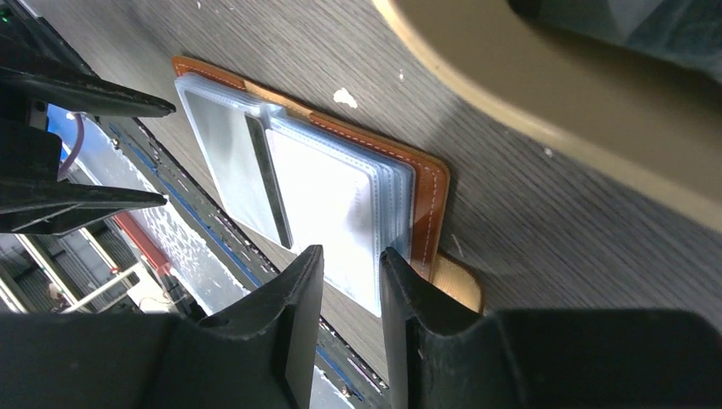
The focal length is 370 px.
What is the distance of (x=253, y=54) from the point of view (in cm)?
14.7

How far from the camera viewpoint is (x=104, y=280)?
3426 millimetres

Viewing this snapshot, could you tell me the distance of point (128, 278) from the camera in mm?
3460

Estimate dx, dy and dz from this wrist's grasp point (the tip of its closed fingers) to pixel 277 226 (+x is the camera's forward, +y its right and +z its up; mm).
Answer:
(49, -39, 9)

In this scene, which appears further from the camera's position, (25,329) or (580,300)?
(580,300)

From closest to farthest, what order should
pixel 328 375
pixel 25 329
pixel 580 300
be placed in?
pixel 25 329 → pixel 580 300 → pixel 328 375

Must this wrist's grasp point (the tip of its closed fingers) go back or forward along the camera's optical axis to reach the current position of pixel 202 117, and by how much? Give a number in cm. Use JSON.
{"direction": "forward", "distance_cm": 3.4}

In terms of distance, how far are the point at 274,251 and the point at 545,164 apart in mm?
212

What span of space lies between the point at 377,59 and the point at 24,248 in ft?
14.814

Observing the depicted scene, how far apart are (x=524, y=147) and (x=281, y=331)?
0.237 feet

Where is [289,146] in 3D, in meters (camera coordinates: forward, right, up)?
(0.145, -0.026, 0.024)

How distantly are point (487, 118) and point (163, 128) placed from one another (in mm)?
263

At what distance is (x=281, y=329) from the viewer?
70mm

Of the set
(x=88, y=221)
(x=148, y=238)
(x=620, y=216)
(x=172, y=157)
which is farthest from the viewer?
(x=148, y=238)

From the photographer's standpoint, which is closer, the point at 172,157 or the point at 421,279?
the point at 421,279

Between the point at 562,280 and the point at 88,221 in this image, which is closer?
the point at 562,280

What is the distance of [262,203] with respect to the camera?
0.195 metres

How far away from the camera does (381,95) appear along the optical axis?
4.50 inches

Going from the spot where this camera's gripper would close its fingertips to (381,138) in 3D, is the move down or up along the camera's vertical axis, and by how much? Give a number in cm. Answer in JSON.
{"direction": "up", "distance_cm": 4.2}

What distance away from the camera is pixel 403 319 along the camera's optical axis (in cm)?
7.6

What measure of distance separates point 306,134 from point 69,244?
4300mm

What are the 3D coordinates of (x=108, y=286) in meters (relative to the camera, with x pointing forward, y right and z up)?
(3.321, -2.257, -0.706)

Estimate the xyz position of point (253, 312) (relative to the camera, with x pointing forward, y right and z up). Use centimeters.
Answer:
(8.0, -2.3, -2.3)

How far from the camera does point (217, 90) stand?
0.165 m

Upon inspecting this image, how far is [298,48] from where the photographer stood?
128mm

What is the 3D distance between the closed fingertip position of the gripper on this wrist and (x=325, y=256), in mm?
34

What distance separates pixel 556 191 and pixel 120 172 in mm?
559
